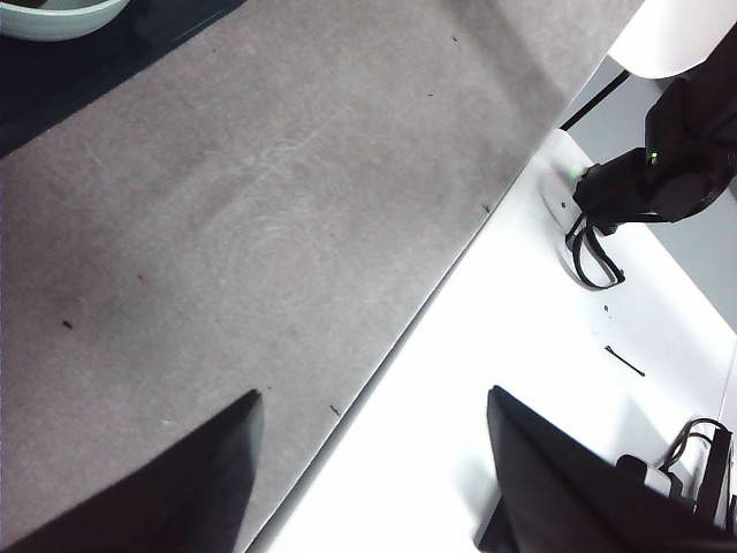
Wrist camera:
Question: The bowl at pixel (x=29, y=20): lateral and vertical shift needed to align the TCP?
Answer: Aiming the tool tip at the bowl at pixel (x=29, y=20) without moving forward requires 17.2 cm to the left and 10.0 cm up.

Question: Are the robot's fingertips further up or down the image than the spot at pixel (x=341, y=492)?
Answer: In the image, the robot's fingertips appear further up.

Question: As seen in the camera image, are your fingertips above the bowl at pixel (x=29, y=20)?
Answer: No.

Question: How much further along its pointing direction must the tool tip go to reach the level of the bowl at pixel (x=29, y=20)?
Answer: Looking down the gripper's axis, the fingertips are behind the bowl at pixel (x=29, y=20) by 17.9 cm.

